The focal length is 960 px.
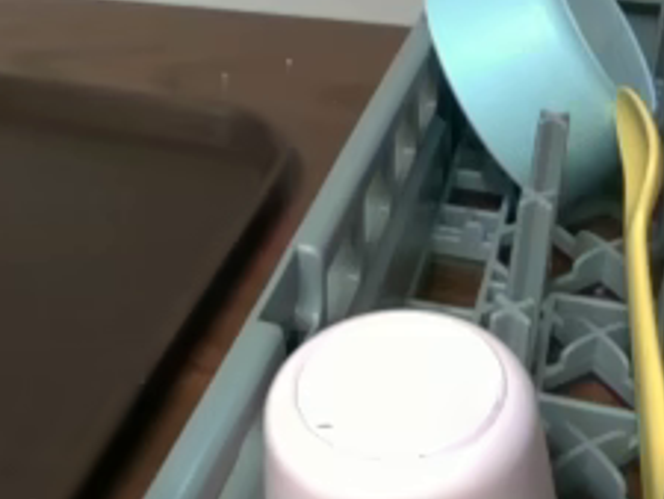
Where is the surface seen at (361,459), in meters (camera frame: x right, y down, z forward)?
(0.006, 0.039, 0.187)

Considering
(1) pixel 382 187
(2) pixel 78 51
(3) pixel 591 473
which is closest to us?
(3) pixel 591 473

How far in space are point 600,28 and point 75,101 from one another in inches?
11.15

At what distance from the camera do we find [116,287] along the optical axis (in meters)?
0.392

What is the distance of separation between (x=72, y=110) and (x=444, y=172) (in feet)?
0.727

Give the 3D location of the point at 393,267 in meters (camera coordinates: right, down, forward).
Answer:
(0.022, 0.006, 0.336)

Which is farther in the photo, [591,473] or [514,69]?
[514,69]

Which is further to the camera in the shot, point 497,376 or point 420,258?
point 420,258

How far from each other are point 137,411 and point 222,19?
357mm

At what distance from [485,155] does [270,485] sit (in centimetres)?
26.6

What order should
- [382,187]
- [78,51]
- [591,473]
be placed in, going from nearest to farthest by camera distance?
[591,473] → [382,187] → [78,51]

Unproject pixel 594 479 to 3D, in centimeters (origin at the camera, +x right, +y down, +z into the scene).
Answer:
(7.8, 6.8, 29.4)

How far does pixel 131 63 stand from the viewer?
56.8cm

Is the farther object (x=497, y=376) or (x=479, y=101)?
(x=479, y=101)

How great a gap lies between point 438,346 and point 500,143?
6.41 inches

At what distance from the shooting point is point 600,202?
393mm

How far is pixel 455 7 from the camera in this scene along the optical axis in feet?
1.173

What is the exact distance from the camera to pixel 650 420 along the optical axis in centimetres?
29.7

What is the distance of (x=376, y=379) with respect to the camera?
0.666 feet

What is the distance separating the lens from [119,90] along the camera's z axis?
51.7 centimetres

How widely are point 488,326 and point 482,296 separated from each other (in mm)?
12

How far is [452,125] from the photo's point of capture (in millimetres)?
412

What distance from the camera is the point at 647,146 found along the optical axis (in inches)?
13.30
